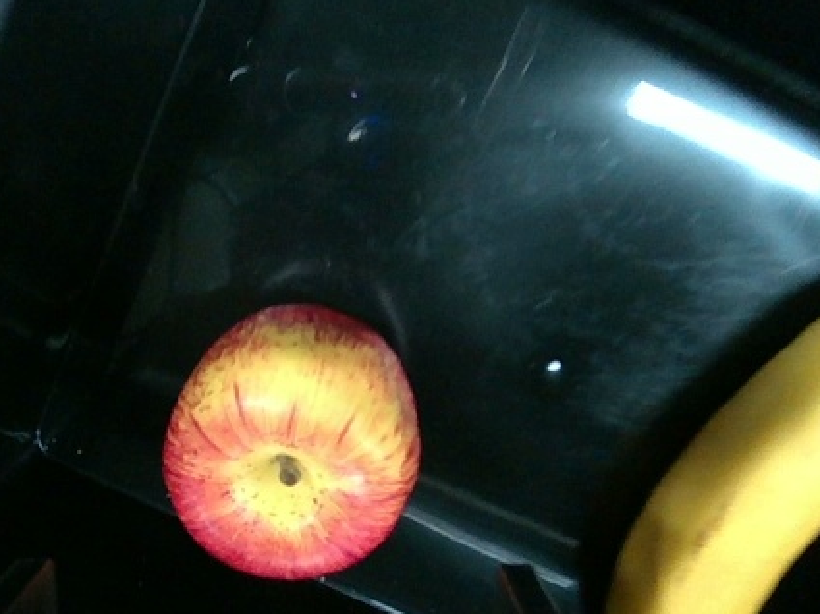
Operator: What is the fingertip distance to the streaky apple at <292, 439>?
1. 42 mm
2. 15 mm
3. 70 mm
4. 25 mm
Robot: 1
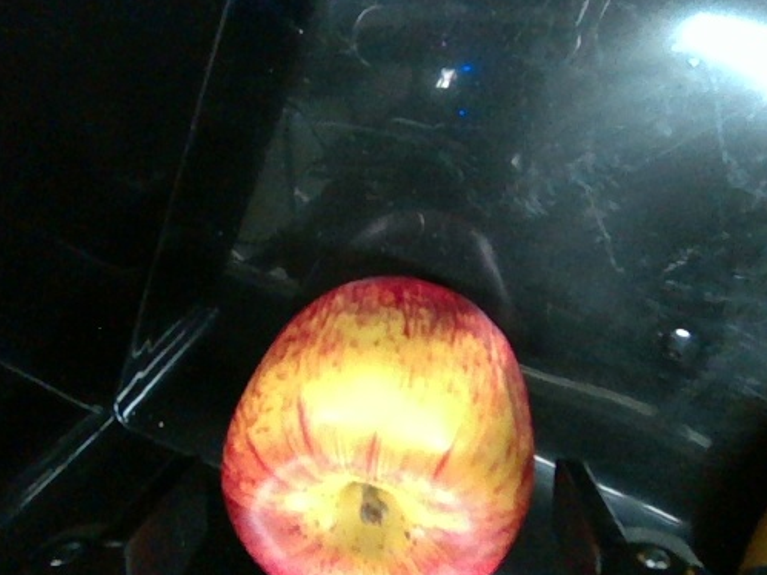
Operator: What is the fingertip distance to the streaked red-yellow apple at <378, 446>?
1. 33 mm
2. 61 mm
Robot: 2
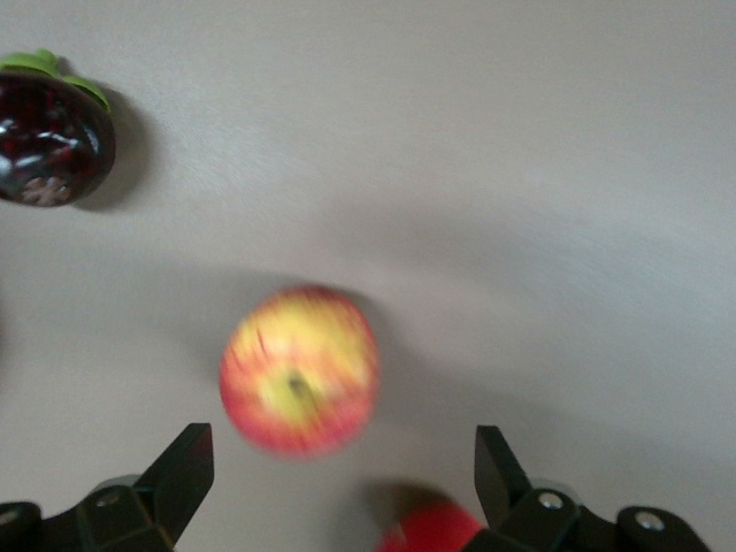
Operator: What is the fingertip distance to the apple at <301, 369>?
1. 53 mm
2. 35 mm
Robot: 2
